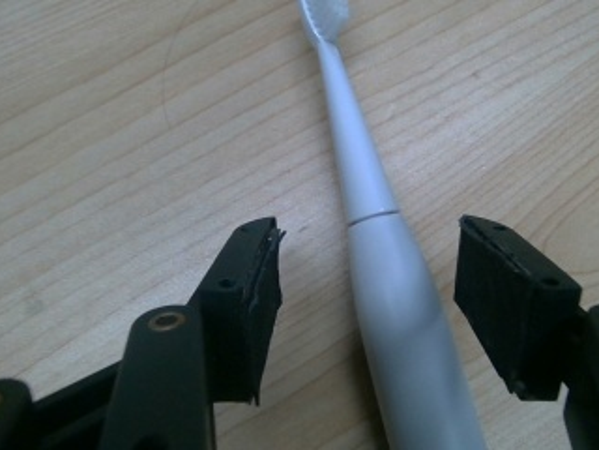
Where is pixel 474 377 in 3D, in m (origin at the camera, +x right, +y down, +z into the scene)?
(0.053, 0.046, 0.119)

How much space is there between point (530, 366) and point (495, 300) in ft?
0.04

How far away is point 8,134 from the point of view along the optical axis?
0.459 feet

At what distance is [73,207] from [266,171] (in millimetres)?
63

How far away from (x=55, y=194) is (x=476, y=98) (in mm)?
143

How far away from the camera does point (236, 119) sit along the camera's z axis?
13.7cm

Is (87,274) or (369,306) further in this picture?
(87,274)

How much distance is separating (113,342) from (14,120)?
0.266 ft

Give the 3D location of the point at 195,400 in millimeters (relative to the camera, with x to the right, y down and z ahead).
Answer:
(-13, 22, 53)

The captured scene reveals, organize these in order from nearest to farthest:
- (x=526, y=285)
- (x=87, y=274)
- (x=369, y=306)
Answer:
(x=526, y=285) < (x=369, y=306) < (x=87, y=274)

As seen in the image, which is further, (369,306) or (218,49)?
(218,49)

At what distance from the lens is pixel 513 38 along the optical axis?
0.14 metres

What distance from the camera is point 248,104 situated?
0.452 feet

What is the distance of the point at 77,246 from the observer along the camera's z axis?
0.434ft

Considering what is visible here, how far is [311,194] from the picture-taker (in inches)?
5.18

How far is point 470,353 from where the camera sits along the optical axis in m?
0.12

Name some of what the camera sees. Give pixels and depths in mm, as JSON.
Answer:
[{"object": "electric toothbrush", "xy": [388, 282], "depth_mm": 107}]

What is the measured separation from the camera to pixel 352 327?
0.406 feet
